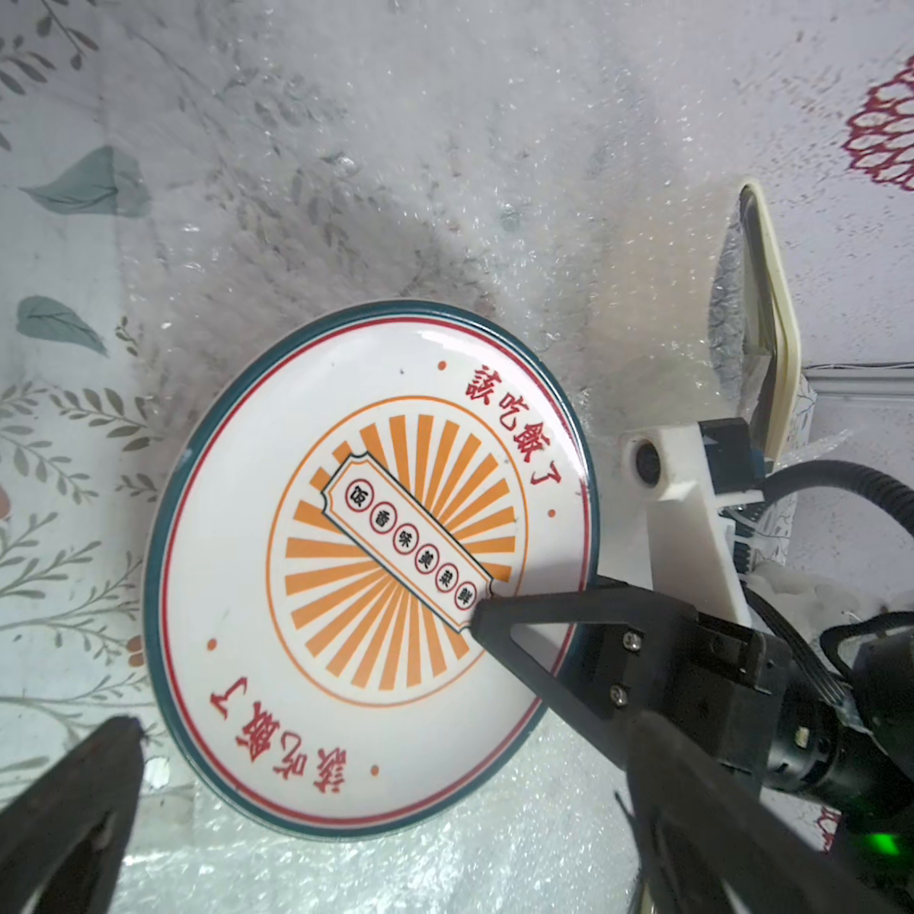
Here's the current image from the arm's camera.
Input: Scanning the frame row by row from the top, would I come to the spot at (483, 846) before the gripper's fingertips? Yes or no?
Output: no
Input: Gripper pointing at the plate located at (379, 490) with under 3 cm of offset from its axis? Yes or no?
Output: yes
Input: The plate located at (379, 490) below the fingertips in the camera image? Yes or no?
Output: no
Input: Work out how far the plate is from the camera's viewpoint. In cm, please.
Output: 19.2
